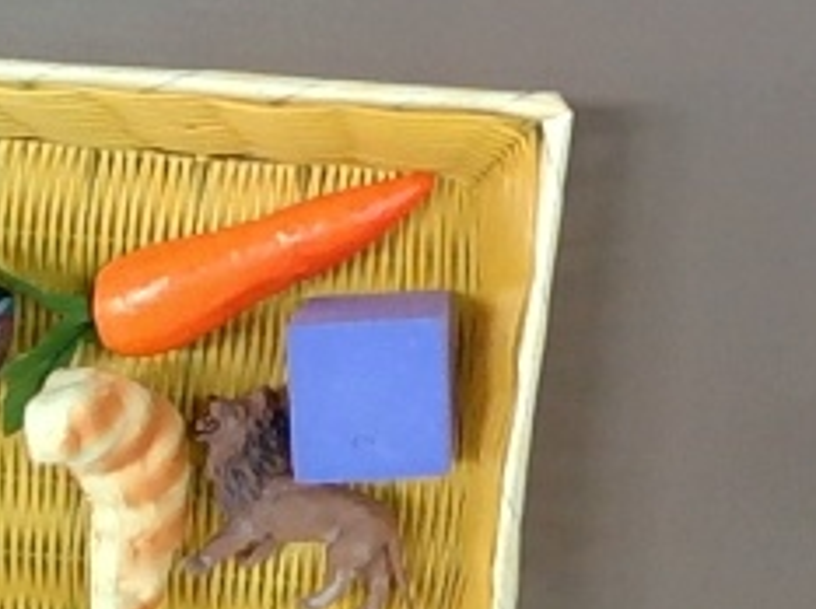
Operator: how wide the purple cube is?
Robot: Around 5.9 centimeters across.
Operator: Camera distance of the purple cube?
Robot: Somewhere near 50.9 centimeters.
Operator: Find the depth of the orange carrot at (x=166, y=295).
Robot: The orange carrot at (x=166, y=295) sits about 53.0 centimeters away.
